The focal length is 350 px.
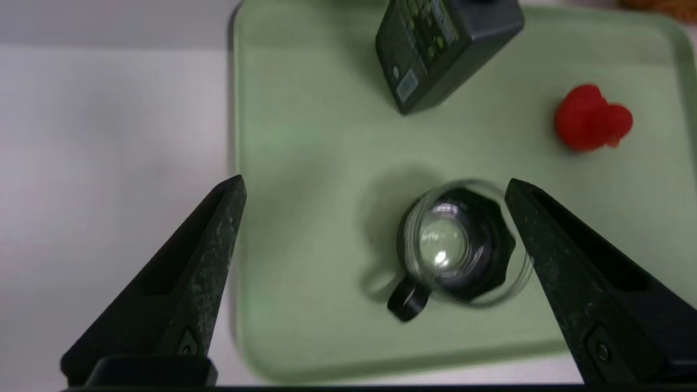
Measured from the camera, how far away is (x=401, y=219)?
0.250 metres

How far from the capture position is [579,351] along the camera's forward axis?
8.3cm

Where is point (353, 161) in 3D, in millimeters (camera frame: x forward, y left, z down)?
(251, -4, -26)

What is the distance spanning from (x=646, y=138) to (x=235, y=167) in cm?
33.8

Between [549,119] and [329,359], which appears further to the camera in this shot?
[549,119]

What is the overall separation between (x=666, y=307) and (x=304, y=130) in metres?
0.214

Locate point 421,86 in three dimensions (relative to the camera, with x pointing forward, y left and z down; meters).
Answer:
(0.218, -0.046, -0.069)

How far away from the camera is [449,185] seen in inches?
8.20

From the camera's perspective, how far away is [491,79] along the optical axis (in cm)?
28.1

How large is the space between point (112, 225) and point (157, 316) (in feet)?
0.625

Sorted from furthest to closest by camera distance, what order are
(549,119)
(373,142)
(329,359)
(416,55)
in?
(549,119), (373,142), (329,359), (416,55)

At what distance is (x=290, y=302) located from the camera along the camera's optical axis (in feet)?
0.754

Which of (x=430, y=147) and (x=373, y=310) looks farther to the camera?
(x=430, y=147)

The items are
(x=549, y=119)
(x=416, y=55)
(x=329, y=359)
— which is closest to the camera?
(x=416, y=55)

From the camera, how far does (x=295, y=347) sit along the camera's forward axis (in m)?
0.226

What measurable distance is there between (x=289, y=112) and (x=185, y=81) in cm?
7.4

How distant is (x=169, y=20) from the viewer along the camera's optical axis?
24.6 centimetres

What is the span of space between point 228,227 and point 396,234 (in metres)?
0.162

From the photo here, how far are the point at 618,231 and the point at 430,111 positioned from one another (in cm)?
18.0

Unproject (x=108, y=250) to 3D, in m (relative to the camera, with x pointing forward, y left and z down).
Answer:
(0.218, 0.150, 0.033)

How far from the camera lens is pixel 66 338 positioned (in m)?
0.207

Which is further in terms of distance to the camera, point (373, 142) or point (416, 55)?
point (373, 142)

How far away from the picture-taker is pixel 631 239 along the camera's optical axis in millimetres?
280
